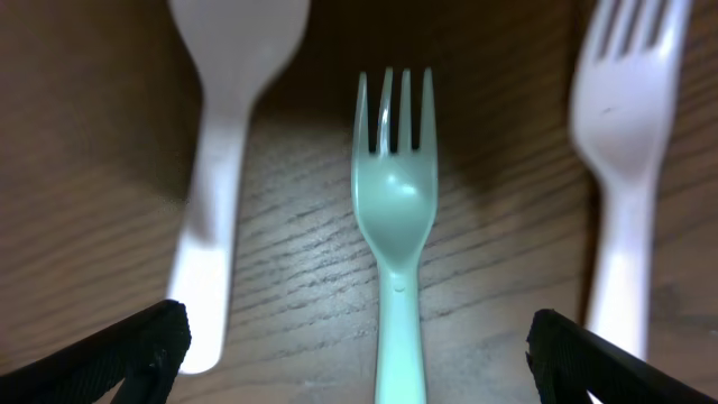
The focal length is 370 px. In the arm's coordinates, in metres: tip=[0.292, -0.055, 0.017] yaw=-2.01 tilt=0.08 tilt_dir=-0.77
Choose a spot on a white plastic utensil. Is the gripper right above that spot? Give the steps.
White plastic utensil: at (240, 33)
Where the gripper would land: (353, 270)
Offset right in the image ≈ -0.029 m
Offset up in the image ≈ 0.074 m
Image right, in the arm's axes = (cos(yaw), sin(yaw)) = (cos(-2.01), sin(-2.01)) = (-0.425, -0.905)
Image up, in the arm's axes = (-sin(yaw), cos(yaw)) = (0.905, -0.425)
Move = offset right × image right + offset up × image up = -0.029 × (-0.425, -0.905) + 0.074 × (0.905, -0.425) = (0.079, -0.005) m
Goal = tip + move = (0.292, -0.055) + (0.079, -0.005) = (0.371, -0.060) m
Length of the move = √(0.079² + (-0.005)²) = 0.079 m
Lined up (within 0.02 m)? 0.079 ≥ 0.02, so no
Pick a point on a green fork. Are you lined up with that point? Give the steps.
Green fork: at (395, 177)
Where the gripper would land: (353, 270)
Offset right in the image ≈ 0.012 m
Offset up in the image ≈ 0.035 m
Image right, in the arm's axes = (cos(yaw), sin(yaw)) = (cos(-2.01), sin(-2.01)) = (-0.425, -0.905)
Image up, in the arm's axes = (-sin(yaw), cos(yaw)) = (0.905, -0.425)
Move = offset right × image right + offset up × image up = 0.012 × (-0.425, -0.905) + 0.035 × (0.905, -0.425) = (0.027, -0.026) m
Goal = tip + move = (0.292, -0.055) + (0.027, -0.026) = (0.319, -0.081) m
Length of the move = √(0.027² + (-0.026)²) = 0.037 m
Lined up (within 0.02 m)? 0.037 ≥ 0.02, so no
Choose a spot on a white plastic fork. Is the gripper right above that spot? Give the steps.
White plastic fork: at (629, 62)
Where the gripper would land: (353, 270)
Offset right in the image ≈ 0.074 m
Offset up in the image ≈ 0.067 m
Image right, in the arm's axes = (cos(yaw), sin(yaw)) = (cos(-2.01), sin(-2.01)) = (-0.425, -0.905)
Image up, in the arm's axes = (-sin(yaw), cos(yaw)) = (0.905, -0.425)
Move = offset right × image right + offset up × image up = 0.074 × (-0.425, -0.905) + 0.067 × (0.905, -0.425) = (0.029, -0.095) m
Goal = tip + move = (0.292, -0.055) + (0.029, -0.095) = (0.321, -0.150) m
Length of the move = √(0.029² + (-0.095)²) = 0.099 m
Lined up (within 0.02 m)? 0.099 ≥ 0.02, so no
